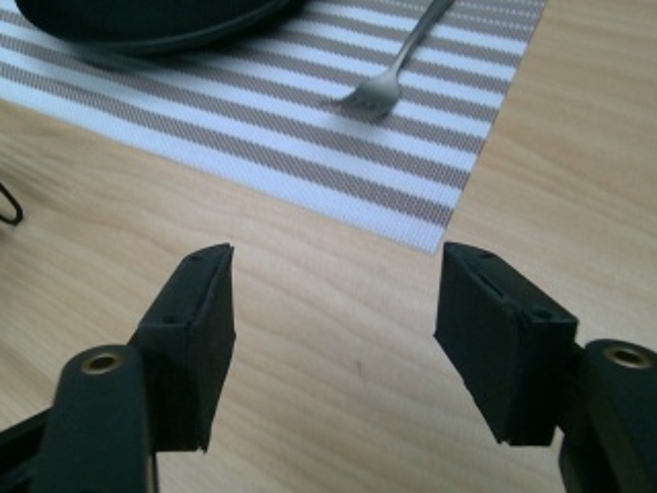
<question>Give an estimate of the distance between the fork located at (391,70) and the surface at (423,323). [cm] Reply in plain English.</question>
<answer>The distance is about 14.5 centimeters.</answer>
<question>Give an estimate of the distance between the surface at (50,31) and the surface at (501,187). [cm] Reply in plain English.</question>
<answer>The distance is about 25.8 centimeters.</answer>
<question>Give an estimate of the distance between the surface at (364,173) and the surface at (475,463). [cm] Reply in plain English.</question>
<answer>The distance is about 12.8 centimeters.</answer>
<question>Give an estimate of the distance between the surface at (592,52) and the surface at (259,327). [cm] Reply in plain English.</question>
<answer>The distance is about 22.9 centimeters.</answer>
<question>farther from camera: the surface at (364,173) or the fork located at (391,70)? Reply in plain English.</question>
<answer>The fork located at (391,70) is the more distant one.</answer>
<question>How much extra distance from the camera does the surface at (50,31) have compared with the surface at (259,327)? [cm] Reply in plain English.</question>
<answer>Roughly 6.6 centimeters.</answer>
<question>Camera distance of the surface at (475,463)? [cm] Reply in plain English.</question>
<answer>About 15.1 centimeters from the camera.</answer>
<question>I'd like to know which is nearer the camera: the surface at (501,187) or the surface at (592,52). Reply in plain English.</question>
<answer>I'd say the surface at (501,187).</answer>
